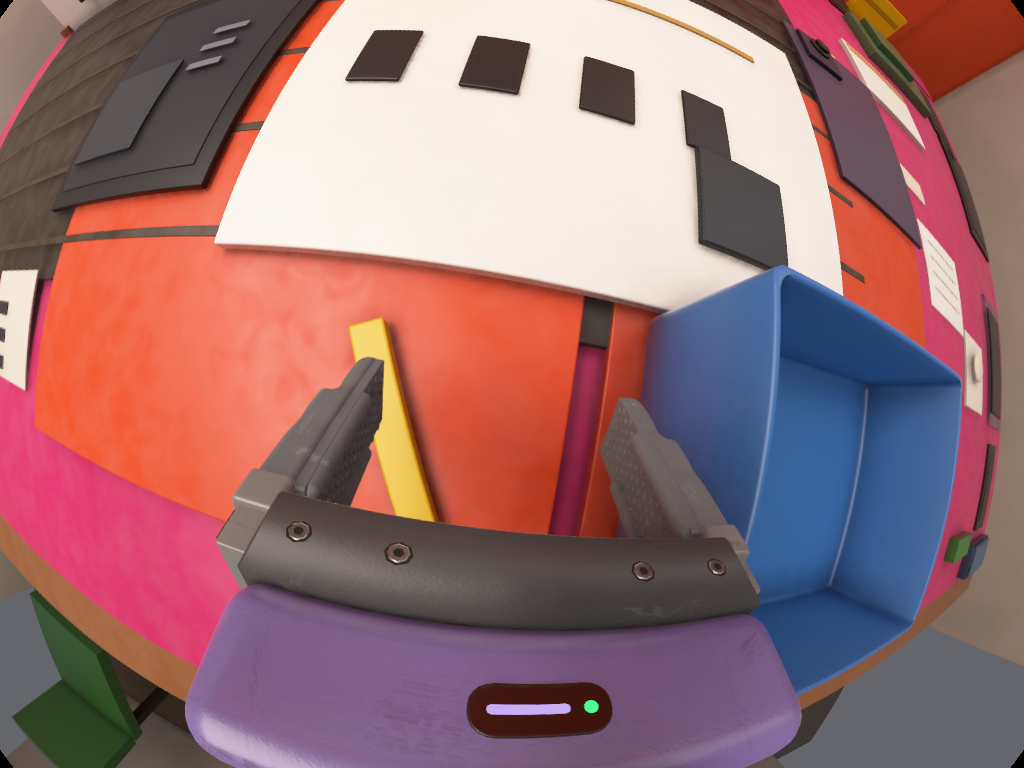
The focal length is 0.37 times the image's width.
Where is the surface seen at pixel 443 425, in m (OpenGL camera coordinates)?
(-0.041, -0.025, -0.221)

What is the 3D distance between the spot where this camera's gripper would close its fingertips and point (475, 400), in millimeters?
73

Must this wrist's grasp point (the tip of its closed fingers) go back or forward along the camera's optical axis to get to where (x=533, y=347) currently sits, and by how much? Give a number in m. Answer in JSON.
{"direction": "forward", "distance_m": 0.076}

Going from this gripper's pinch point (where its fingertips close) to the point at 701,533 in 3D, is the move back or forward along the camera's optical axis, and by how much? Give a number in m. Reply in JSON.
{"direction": "back", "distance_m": 0.068}

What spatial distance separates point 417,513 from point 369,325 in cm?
11.1

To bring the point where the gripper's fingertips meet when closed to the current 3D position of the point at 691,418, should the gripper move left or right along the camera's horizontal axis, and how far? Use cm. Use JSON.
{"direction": "right", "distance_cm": 9.3}

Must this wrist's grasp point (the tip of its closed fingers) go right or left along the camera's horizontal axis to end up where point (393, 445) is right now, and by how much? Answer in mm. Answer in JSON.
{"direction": "left", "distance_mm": 61}

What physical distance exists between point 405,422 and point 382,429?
0.01m

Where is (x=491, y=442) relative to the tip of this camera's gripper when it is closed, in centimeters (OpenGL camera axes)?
(-0.7, -2.5, -7.1)

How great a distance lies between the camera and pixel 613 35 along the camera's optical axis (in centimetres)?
23.6

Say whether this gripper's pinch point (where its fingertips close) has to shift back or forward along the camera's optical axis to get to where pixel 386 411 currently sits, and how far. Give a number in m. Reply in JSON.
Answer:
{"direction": "forward", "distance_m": 0.051}

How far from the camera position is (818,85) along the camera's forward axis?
284 mm

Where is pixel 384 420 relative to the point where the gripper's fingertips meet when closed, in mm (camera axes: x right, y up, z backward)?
(-66, -10, -50)

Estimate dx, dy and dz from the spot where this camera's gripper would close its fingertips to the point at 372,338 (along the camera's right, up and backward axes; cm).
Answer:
(-7.4, 3.6, -5.1)

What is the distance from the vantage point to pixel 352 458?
0.11 meters

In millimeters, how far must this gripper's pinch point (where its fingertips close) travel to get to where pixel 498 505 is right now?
95

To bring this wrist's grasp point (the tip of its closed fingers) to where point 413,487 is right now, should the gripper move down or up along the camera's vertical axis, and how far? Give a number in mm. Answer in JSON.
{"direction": "down", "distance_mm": 48}

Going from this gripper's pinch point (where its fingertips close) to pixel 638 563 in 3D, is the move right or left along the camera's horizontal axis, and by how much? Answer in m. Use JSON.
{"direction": "right", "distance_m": 0.029}

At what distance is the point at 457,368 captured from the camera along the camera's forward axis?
0.733ft
